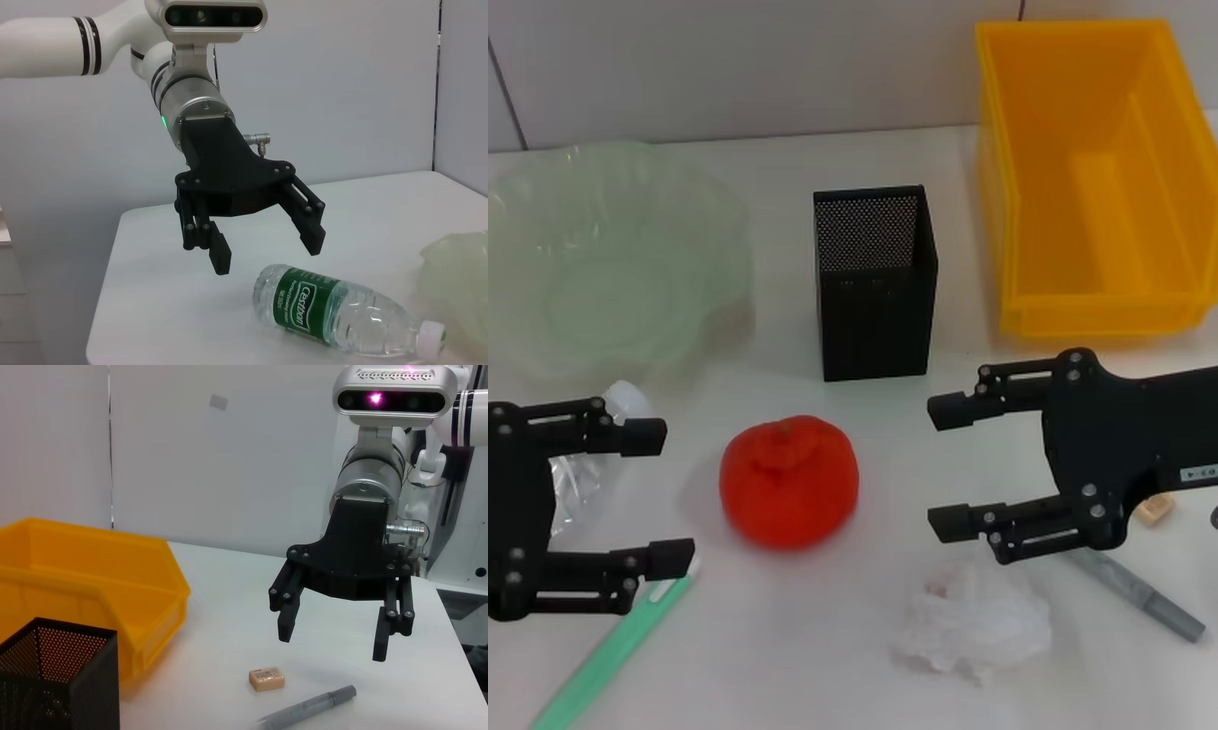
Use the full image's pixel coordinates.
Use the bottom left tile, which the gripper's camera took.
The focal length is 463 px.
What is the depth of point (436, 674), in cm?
53.5
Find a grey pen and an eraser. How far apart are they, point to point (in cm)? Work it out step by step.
Grey pen: at (309, 710), depth ≈ 44.6 cm
Eraser: at (266, 679), depth ≈ 48.2 cm
Gap across the image ≈ 4.3 cm
Depth gap = 48.2 − 44.6 = 3.6 cm
Straight-line distance = √(gap across the image² + depth gap²) = √(4.3² + 3.6²) = 5.6 cm
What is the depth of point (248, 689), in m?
0.48
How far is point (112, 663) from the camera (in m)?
0.36
